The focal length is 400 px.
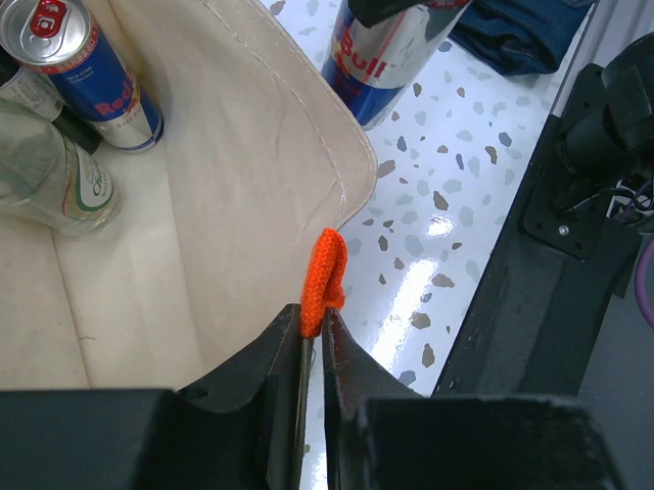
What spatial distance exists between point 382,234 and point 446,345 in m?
0.112

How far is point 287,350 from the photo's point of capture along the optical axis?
9.9 centimetres

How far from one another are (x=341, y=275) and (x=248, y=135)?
128 mm

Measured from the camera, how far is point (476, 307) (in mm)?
351

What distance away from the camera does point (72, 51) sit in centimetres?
23.1

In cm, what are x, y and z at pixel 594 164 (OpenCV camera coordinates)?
(22.4, -7.2, 33.9)

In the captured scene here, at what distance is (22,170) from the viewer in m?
0.231

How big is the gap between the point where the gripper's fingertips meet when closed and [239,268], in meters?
0.131

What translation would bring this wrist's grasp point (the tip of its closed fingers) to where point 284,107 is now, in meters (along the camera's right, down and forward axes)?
(-0.014, -0.088, 0.032)

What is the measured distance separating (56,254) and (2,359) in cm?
11.1

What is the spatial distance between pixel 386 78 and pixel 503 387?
0.892 ft

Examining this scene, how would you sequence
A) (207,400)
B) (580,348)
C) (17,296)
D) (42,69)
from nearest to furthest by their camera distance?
(207,400) → (42,69) → (17,296) → (580,348)

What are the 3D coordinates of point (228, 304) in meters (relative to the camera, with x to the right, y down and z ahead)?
(-0.074, 0.040, 0.282)

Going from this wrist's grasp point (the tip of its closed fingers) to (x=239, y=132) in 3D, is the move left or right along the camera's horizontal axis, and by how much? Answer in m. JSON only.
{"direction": "left", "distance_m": 0.049}

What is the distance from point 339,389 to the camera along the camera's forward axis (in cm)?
7.4

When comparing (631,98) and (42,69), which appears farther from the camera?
(631,98)

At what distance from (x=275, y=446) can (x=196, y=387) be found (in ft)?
0.061

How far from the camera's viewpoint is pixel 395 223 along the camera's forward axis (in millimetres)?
363

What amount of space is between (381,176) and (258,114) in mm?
182

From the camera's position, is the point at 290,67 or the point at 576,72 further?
the point at 576,72

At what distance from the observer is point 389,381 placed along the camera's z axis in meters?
0.080

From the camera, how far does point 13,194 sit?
0.235 metres

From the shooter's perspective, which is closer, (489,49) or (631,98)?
(631,98)

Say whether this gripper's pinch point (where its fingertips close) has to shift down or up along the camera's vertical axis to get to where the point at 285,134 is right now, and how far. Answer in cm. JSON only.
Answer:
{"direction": "up", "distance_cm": 8.0}

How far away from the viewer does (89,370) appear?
315 mm

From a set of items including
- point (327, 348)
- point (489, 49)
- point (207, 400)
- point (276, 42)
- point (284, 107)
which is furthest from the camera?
point (489, 49)

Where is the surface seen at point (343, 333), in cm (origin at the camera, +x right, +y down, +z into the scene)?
(0.3, 2.4, 11.3)
